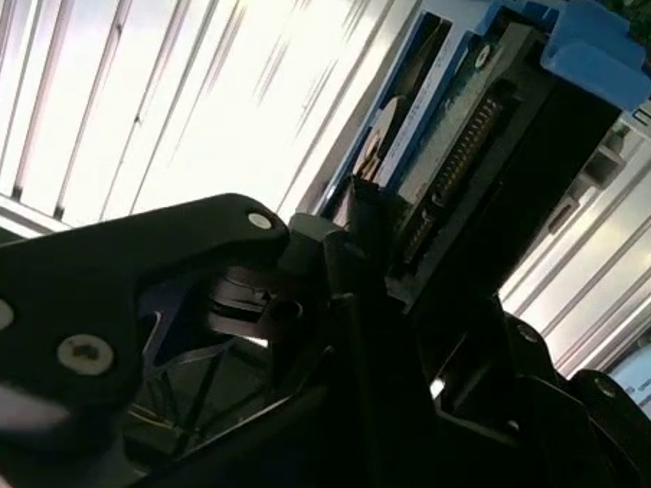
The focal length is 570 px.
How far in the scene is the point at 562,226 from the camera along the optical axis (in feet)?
1.690

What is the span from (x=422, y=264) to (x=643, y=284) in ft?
1.667

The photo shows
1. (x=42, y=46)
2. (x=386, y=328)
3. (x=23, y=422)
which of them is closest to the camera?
(x=23, y=422)

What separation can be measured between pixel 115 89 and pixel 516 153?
46.6 centimetres

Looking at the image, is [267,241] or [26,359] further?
[267,241]

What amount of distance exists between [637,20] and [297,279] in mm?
415

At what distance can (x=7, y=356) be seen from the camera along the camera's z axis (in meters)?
0.067

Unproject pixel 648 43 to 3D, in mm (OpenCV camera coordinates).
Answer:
(243, -151, 415)

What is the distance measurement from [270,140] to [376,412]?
1.481ft

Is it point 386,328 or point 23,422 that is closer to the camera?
point 23,422

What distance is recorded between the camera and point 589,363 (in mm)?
585

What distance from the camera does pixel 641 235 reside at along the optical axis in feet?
1.670

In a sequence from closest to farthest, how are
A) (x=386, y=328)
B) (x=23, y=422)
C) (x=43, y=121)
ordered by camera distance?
(x=23, y=422) < (x=386, y=328) < (x=43, y=121)

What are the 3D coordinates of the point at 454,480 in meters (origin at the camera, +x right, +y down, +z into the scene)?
(0.016, 0.030, 0.069)

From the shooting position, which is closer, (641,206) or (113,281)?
(113,281)

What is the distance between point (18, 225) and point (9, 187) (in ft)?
0.125

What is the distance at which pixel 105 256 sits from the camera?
8.7cm

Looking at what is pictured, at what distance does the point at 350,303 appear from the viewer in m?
0.095

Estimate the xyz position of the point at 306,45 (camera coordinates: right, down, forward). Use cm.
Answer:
(-1.4, -15.8, 46.6)

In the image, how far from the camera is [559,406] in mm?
92

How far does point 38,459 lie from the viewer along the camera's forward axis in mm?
68

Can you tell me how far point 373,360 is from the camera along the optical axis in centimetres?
8.4

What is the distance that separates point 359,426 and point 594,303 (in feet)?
1.794
